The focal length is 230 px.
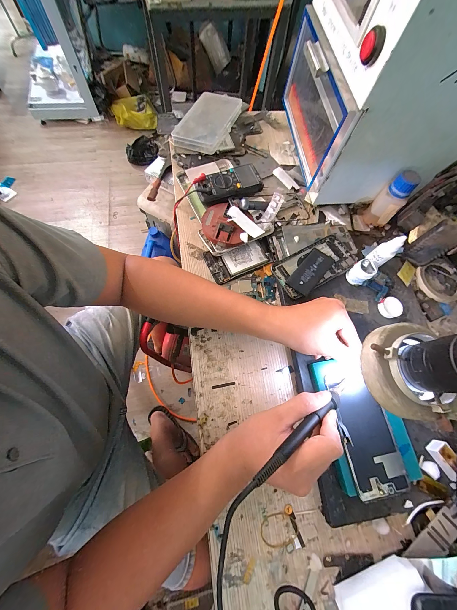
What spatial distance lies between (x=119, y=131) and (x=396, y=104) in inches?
69.45

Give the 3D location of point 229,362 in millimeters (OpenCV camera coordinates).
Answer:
(1, 92, 369)

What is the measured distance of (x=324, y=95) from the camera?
36.4 centimetres

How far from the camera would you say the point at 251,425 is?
27.4 cm

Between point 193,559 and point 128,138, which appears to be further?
point 128,138

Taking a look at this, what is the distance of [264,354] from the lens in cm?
37.7

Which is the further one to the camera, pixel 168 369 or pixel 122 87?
pixel 122 87

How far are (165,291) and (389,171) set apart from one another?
0.44m

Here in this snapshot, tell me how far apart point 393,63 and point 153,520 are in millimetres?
596

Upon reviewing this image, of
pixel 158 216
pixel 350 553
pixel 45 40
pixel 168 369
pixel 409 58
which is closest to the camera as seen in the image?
pixel 409 58

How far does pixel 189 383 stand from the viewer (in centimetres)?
105.2

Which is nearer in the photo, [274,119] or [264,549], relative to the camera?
[264,549]

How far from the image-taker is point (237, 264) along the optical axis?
1.385ft

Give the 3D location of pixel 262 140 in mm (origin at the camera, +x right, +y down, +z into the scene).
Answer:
(81, -386, 540)

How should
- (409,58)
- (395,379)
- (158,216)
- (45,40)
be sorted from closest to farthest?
(395,379)
(409,58)
(158,216)
(45,40)

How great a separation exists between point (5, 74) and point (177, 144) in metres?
2.25

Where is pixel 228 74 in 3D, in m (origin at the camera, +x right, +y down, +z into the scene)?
(-0.003, -1.600, 1.591)

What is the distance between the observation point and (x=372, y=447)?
1.009ft

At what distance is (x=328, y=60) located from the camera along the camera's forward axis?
347 millimetres

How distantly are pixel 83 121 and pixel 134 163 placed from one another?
0.53 meters

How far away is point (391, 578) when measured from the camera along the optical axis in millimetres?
263

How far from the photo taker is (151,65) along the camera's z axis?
66.38 inches

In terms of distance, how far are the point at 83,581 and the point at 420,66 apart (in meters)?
0.70
